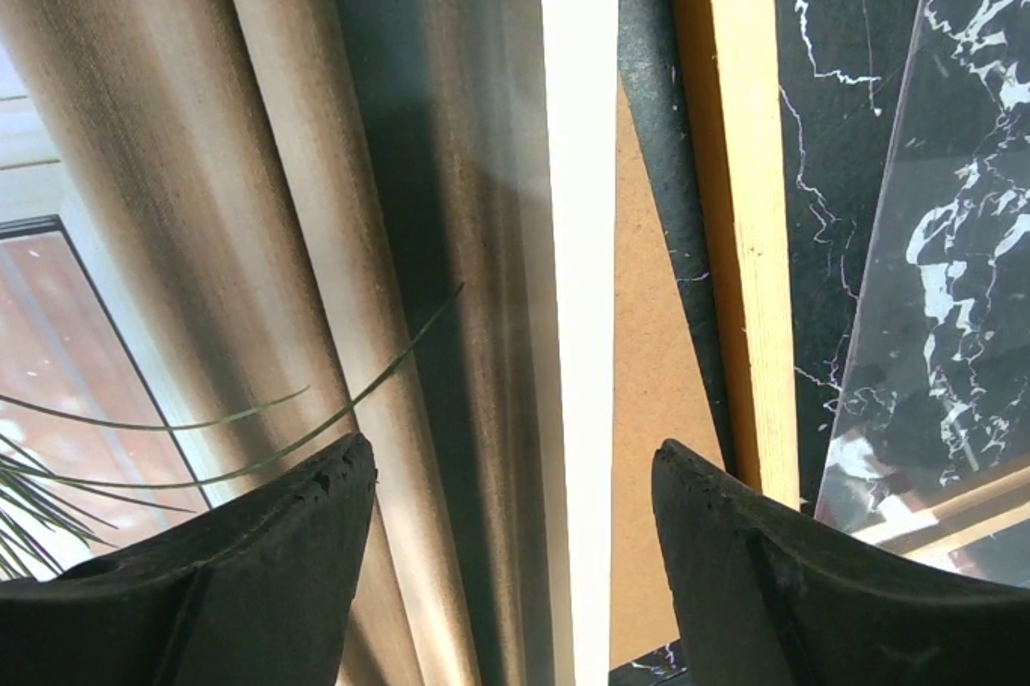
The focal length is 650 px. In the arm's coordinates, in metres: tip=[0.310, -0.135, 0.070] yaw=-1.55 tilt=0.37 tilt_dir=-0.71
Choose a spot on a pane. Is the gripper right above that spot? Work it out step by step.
Pane: at (2, 320)
Going straight down, the gripper lands at: (470, 338)
Gap right in the image ≈ -0.112 m
Gap up in the image ≈ 0.022 m
Image right, in the arm's axes = (cos(yaw), sin(yaw)) = (cos(-1.55), sin(-1.55)) = (0.021, -1.000)
Image up, in the arm's axes = (-sin(yaw), cos(yaw)) = (1.000, 0.021)
Move = gap right · image right + gap up · image up = -0.112 · (0.021, -1.000) + 0.022 · (1.000, 0.021) = (0.020, 0.112) m
New position = tip + move = (0.310, -0.135) + (0.020, 0.112) = (0.330, -0.023) m
Length of the move = √(0.020² + 0.112²) = 0.114 m
Lined up (within 0.02 m)? 0.114 ≥ 0.02, so no
